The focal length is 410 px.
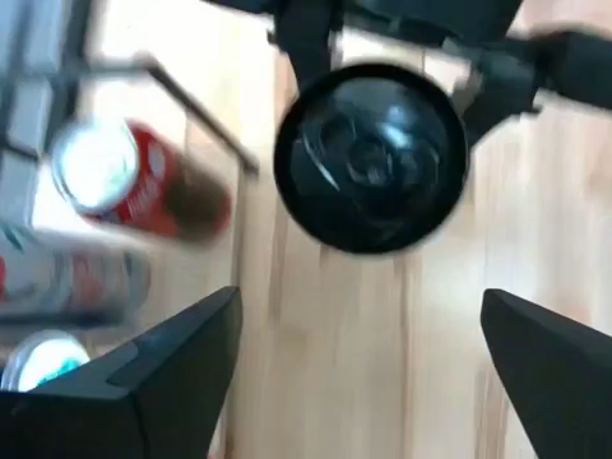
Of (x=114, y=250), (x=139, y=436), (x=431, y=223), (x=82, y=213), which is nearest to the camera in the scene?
(x=139, y=436)

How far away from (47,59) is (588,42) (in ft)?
1.65

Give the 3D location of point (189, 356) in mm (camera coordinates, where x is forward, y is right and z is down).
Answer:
(75, -21, 23)

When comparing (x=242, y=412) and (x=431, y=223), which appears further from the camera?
(x=242, y=412)

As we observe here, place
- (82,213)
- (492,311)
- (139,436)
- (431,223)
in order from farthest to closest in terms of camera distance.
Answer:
(82,213) > (431,223) > (492,311) > (139,436)

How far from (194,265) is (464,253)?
22.4 cm

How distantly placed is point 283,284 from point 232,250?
60 millimetres

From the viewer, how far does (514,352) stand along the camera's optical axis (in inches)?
3.46

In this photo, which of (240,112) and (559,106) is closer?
(559,106)

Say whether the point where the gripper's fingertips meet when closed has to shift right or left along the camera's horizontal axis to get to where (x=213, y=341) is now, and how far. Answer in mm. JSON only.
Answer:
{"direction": "left", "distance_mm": 34}

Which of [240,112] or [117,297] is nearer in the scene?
[117,297]

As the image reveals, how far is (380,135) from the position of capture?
5.80 inches

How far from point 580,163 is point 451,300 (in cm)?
15.7

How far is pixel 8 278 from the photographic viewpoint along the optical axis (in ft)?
0.73

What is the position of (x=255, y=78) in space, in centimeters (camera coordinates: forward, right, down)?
(41.1, -4.9, -14.9)

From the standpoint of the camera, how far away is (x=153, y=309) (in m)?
0.34

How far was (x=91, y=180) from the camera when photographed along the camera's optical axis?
23.1 cm

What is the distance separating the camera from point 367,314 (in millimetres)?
349

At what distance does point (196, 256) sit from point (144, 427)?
0.29 metres

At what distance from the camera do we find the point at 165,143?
24.9cm

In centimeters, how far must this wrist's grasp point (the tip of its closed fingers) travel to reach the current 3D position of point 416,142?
6.8

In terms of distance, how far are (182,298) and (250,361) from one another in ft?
0.27

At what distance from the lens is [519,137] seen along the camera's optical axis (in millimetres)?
347

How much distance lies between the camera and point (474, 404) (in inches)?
12.54

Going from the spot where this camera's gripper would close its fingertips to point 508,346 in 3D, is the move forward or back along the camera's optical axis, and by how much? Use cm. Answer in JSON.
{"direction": "back", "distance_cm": 1.9}

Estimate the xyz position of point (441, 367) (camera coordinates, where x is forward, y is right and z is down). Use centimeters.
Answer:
(32.9, 11.0, 11.2)

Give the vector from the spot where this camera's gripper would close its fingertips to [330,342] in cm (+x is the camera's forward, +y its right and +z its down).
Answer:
(24.3, 0.6, 7.6)
